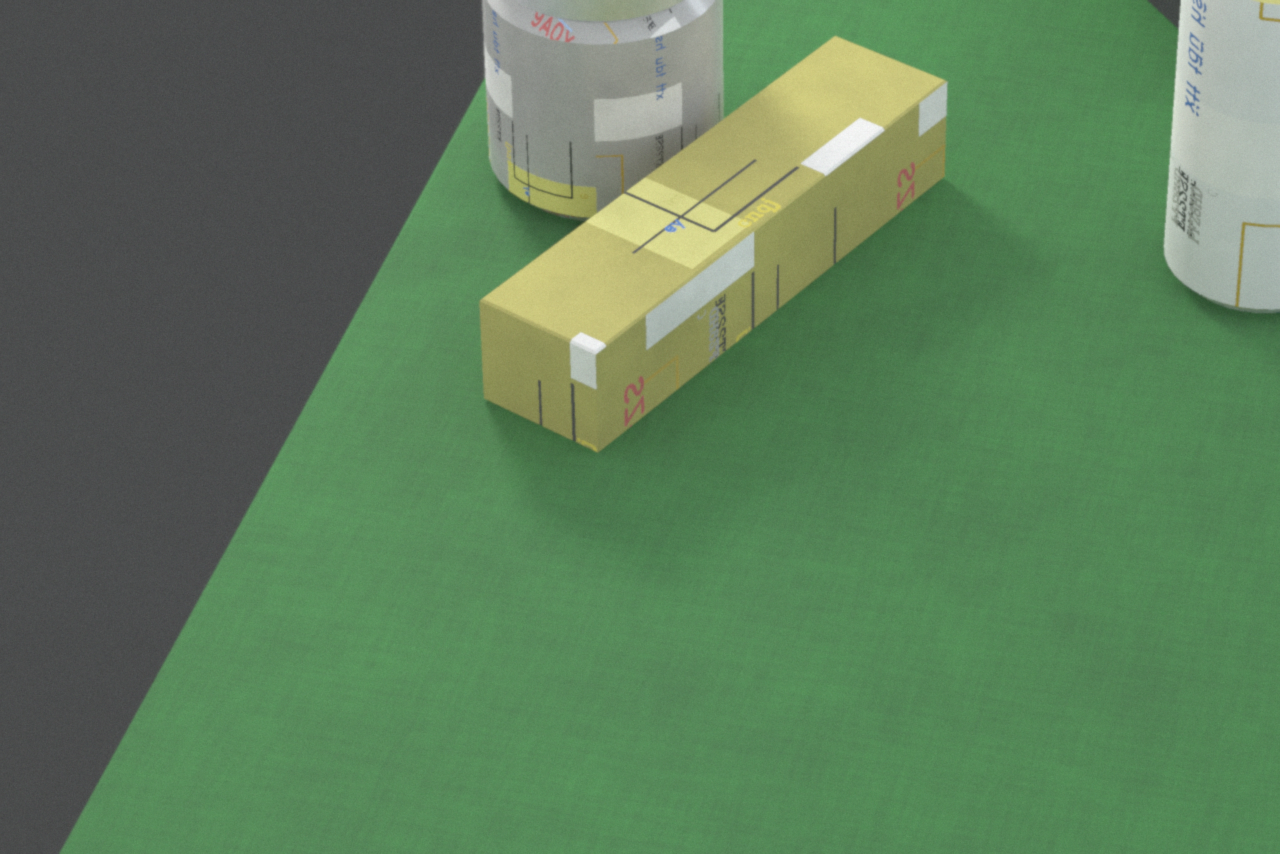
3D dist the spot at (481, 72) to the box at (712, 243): 188 cm
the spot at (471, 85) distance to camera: 330 cm
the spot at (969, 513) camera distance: 141 cm
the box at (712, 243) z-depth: 145 cm
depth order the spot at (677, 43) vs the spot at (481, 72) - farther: the spot at (481, 72)
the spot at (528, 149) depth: 152 cm
